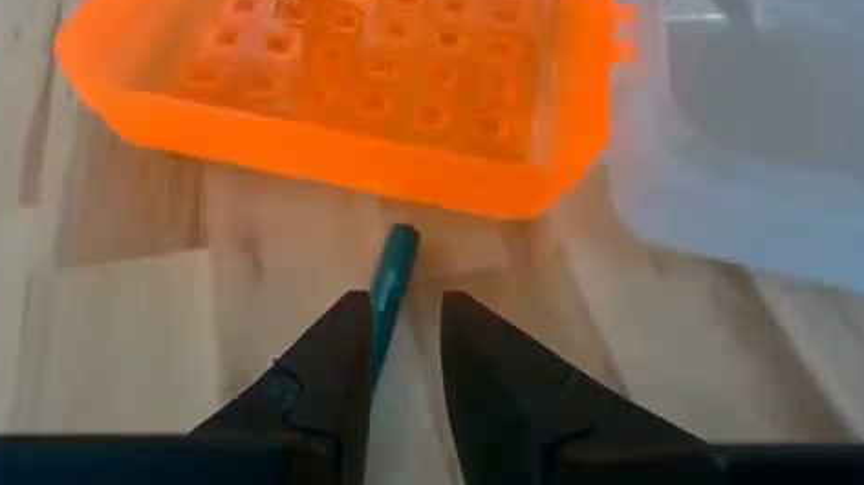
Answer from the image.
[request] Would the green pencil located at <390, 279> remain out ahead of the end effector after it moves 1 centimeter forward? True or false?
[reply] true
